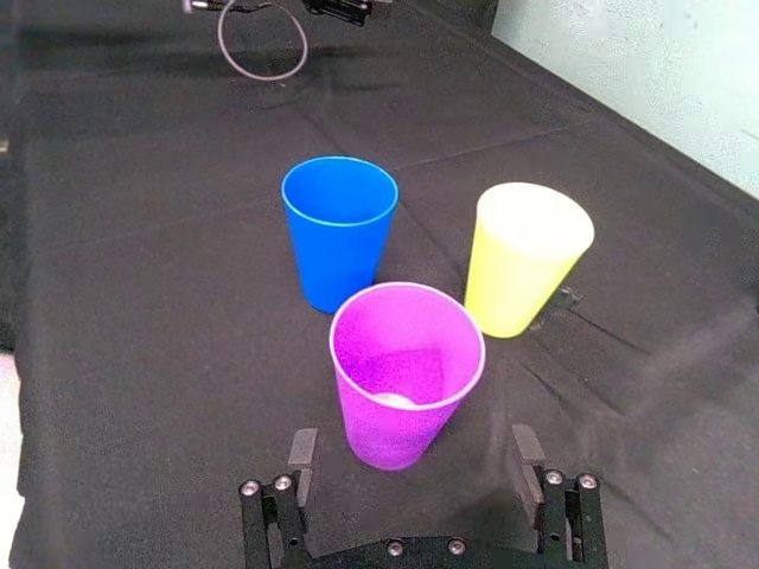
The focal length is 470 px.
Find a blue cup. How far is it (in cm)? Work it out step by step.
Pixel: (340, 198)
Edge pixels: (293, 242), (390, 221)
Span in the image = √((390 - 293)² + (242 - 221)²) = 99 px
Physical span ≈ 5.6 cm
Depth = focal length × physical span / span in the image = 470 × 5.6 / 99 = 26.6 cm
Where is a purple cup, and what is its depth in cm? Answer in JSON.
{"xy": [407, 346], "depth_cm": 23.8}
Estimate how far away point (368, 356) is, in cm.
23.8
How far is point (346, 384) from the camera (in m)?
0.177
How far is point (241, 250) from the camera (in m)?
0.331
